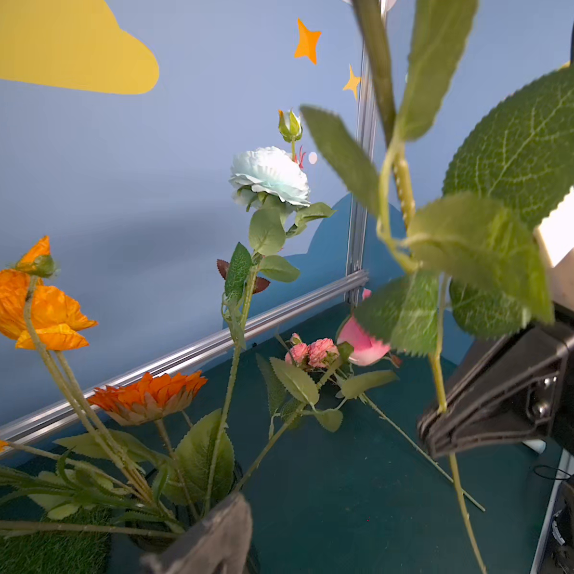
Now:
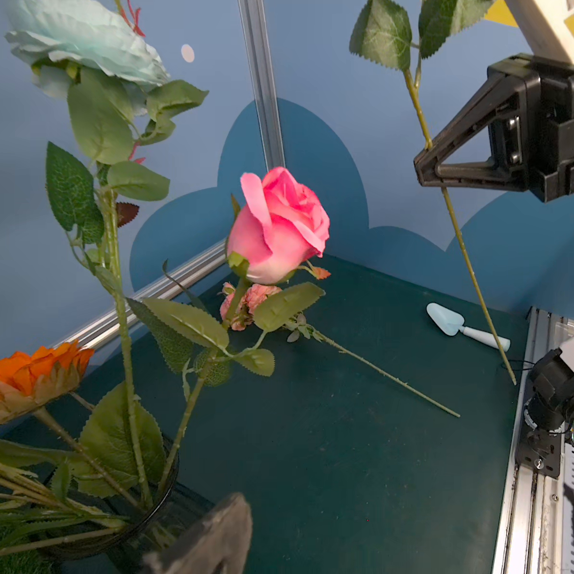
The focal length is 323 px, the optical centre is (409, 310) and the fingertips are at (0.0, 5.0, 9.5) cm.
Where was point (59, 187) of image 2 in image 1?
[233, 269]
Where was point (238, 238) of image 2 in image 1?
[351, 333]
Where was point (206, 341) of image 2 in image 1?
[301, 396]
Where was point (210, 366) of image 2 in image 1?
[295, 416]
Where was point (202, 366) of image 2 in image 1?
[287, 413]
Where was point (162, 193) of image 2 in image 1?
[291, 278]
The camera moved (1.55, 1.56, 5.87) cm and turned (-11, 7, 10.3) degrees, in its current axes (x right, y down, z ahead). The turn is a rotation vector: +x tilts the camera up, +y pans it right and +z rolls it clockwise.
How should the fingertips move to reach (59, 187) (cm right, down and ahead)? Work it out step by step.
In image 1: (233, 269)
Lens distortion: small
Without the rotation = (233, 269) rotated by (11, -7, -10.3) degrees = (159, 238)
Shift in x = 159 - 59 = 100 px
Pixels from centre = 159 - 409 = -250 px
Depth = (focal length · move right - pixels from centre · move ahead) / shift = (323 · 1.55 - (-250) · 5.87) / 100 = (500.65 - (-1467.5)) / 100 = 1968.15 / 100 = 19.7 cm
Right of the camera ≈ -21.3 cm
Down from the camera ≈ -7.1 cm
From the fingertips = (right, down, depth) - fingertips = (-21.3, -7.1, 19.7) - (0.0, 5.0, 9.5) = (-21.3, -12.1, 10.2) cm
Would closing now pinch that exact spot? no
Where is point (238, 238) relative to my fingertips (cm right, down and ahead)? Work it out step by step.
In image 1: (351, 333)
Lens distortion: small
Without the rotation = (351, 333) rotated by (11, -7, -10.3) degrees = (309, 285)
Shift in x = 309 - 238 = 71 px
Pixels from centre = 309 - 409 = -100 px
Depth = (focal length · move right - pixels from centre · move ahead) / shift = (323 · 1.55 - (-100) · 5.87) / 71 = (500.65 - (-587)) / 71 = 1087.65 / 71 = 15.3 cm
Right of the camera = (x - centre x) · depth / focal length = (238 - 409) · 15.3 / 323 = -8.1 cm
Down from the camera = (y - centre y) · depth / focal length = (238 - 310) · 15.3 / 323 = -3.4 cm
From the fingertips = (right, down, depth) - fingertips = (-8.1, -3.4, 15.3) - (0.0, 5.0, 9.5) = (-8.1, -8.4, 5.8) cm
Would closing now pinch that exact spot? no
